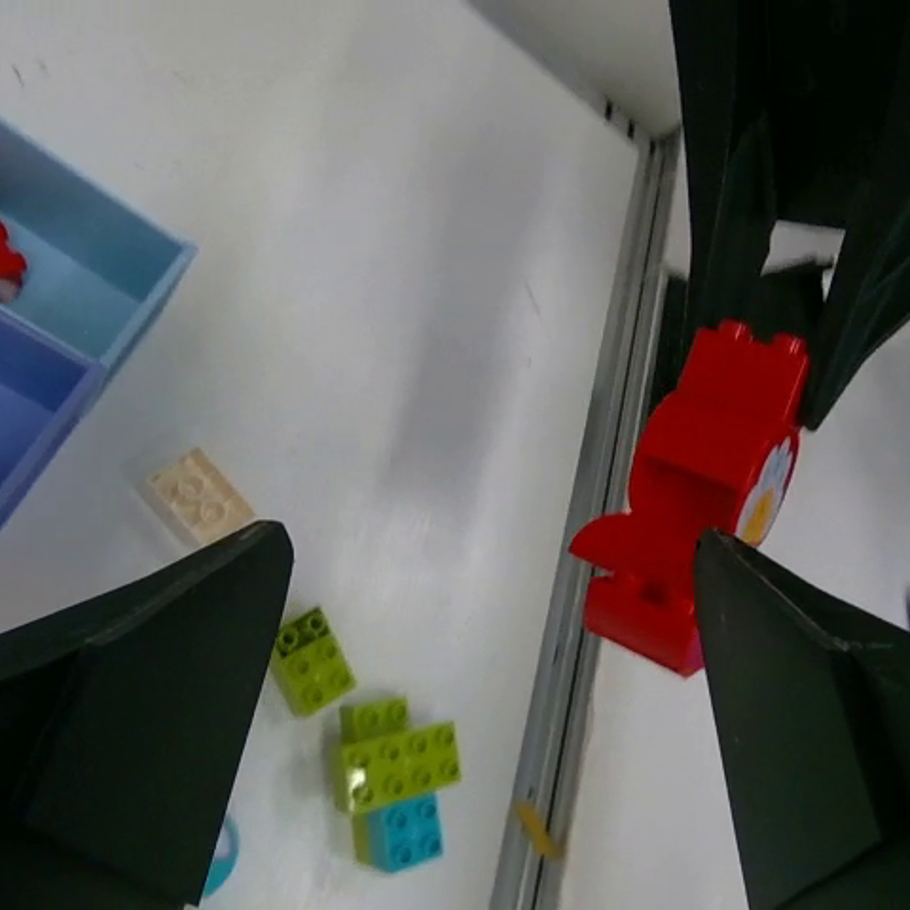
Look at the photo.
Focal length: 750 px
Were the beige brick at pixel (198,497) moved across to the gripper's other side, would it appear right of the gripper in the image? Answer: yes
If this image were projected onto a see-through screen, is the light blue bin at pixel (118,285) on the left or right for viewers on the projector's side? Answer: left
